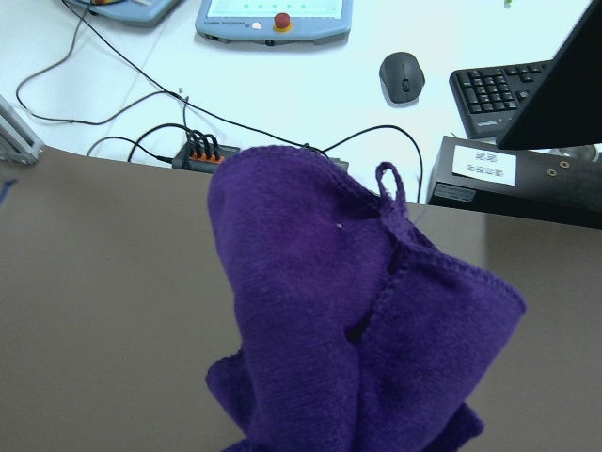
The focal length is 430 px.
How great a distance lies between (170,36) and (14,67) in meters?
0.33

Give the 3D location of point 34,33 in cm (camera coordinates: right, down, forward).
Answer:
(-57.8, -41.2, 93.4)

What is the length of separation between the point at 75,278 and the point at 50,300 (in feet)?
0.13

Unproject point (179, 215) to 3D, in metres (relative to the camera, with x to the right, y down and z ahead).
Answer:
(-0.170, -0.013, 0.603)

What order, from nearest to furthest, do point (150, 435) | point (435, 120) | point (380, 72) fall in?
point (150, 435) < point (435, 120) < point (380, 72)

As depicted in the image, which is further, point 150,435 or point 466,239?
point 466,239

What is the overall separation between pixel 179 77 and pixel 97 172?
24.6cm

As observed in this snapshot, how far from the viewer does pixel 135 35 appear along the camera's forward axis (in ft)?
2.90

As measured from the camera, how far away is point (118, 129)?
0.75m

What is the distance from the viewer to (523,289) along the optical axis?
1.524 ft

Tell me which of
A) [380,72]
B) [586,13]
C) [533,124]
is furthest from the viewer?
[380,72]

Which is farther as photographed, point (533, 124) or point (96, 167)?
point (96, 167)

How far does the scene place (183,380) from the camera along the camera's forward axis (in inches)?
18.73

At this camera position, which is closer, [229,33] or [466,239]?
[466,239]

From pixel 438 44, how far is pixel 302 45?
0.25 meters

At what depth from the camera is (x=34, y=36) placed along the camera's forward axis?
36.53 inches

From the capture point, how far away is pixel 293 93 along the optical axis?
2.473 ft

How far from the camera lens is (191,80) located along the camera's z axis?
0.80 meters

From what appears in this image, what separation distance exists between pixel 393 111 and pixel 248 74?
0.27 metres

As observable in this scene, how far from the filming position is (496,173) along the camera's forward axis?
512 mm

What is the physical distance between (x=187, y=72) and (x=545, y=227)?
25.57 inches

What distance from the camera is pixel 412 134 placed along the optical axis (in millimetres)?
681

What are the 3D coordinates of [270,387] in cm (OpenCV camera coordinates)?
(-1.0, 4.9, 13.2)
